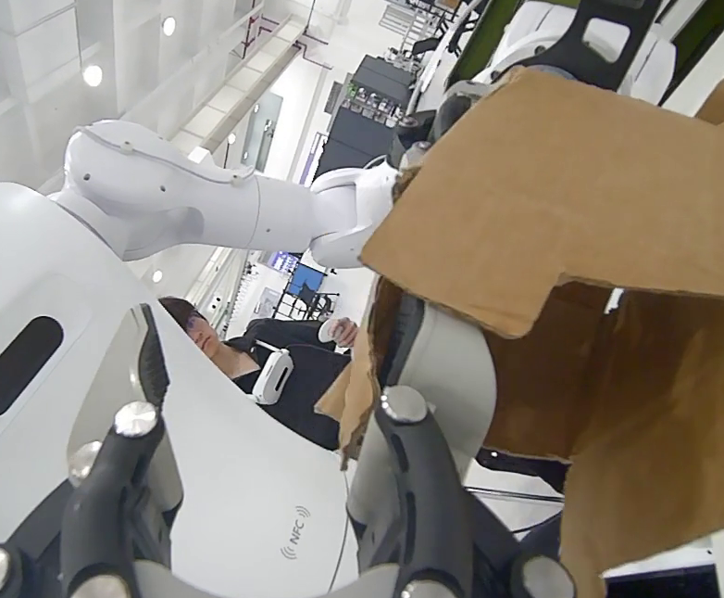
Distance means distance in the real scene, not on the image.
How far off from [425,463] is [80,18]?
4977mm

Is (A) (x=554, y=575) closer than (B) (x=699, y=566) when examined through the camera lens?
Yes

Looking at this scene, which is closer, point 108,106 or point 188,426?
point 188,426

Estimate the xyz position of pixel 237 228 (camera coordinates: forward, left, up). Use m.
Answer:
(0.482, 0.144, 0.080)

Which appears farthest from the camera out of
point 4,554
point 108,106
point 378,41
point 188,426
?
point 378,41

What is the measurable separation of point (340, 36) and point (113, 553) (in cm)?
658.2

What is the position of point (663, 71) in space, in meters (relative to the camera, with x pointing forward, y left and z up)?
(0.298, -0.186, 0.141)

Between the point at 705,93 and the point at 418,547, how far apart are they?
0.584m

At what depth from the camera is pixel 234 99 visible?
210.66 inches

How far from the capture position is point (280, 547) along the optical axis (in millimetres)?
311

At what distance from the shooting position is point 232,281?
4.891 metres

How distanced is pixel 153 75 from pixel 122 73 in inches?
18.21

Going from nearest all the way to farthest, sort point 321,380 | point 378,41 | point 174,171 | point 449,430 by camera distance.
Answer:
point 449,430 < point 174,171 < point 321,380 < point 378,41

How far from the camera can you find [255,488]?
0.322 metres

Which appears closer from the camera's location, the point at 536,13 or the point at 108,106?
the point at 536,13

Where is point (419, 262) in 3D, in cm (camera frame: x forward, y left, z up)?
(10.8, -1.2, 0.9)

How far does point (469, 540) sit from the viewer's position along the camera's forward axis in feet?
0.230

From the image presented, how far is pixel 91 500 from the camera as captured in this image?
6.2 centimetres

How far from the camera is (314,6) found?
5.599 m

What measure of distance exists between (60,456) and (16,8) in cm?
414.0

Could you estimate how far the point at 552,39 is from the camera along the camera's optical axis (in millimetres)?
271

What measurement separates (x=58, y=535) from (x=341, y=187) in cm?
46.9

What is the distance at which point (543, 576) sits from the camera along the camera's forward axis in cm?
7.2
